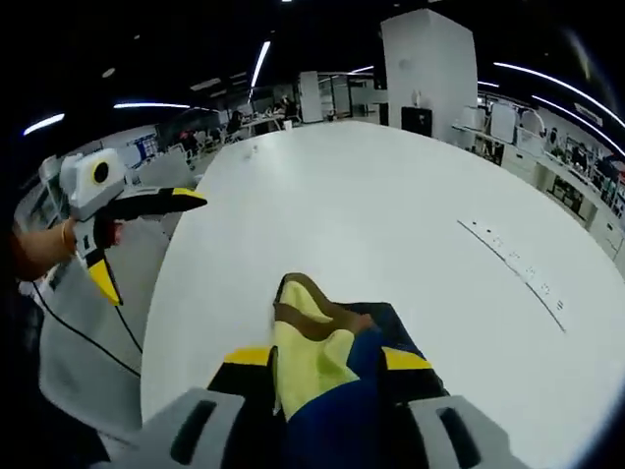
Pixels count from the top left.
farther object (the garment at (326,369) | the point at (468,119)) ... The point at (468,119)
camera range to the point at (204,378) ... 0.166 m
the point at (217,133) farther than the point at (444,351) by ... 5.080 m
the point at (307,136) or the point at (416,294) nearer camera ... The point at (416,294)
lens-to-point at (213,147) distance ... 5.047 m
